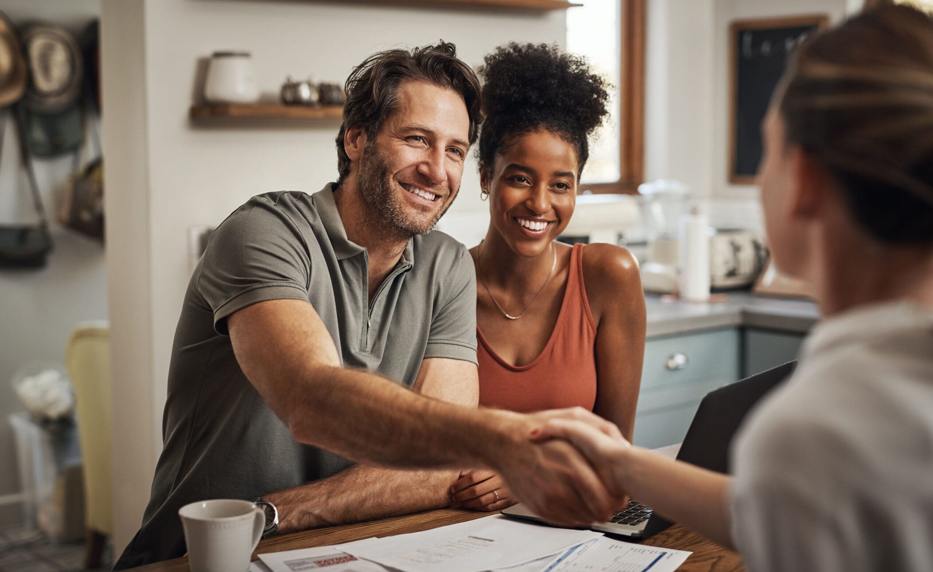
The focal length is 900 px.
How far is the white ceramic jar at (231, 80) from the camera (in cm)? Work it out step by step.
Endpoints: (203, 88), (259, 88)
Real span ≈ 15.6 cm
Span in the image = 259 − 203 = 56 px
Depth = focal length × real span / span in the image = 900 × 15.6 / 56 = 250.7 cm
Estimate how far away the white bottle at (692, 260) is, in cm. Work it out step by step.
Endpoints: (694, 206), (694, 302)
Real span ≈ 35.8 cm
Span in the image = 302 − 206 = 96 px
Depth = focal length × real span / span in the image = 900 × 35.8 / 96 = 335.6 cm
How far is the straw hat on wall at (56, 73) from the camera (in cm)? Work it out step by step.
Endpoints: (50, 24), (54, 112)
Real span ≈ 38.5 cm
Span in the image = √((54 − 50)² + (112 − 24)²) = 88 px
Depth = focal length × real span / span in the image = 900 × 38.5 / 88 = 393.8 cm
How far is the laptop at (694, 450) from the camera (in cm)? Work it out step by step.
Endpoints: (520, 518), (796, 361)
Real span ≈ 42.4 cm
Span in the image = √((796 − 520)² + (518 − 361)²) = 318 px
Depth = focal length × real span / span in the image = 900 × 42.4 / 318 = 120.0 cm
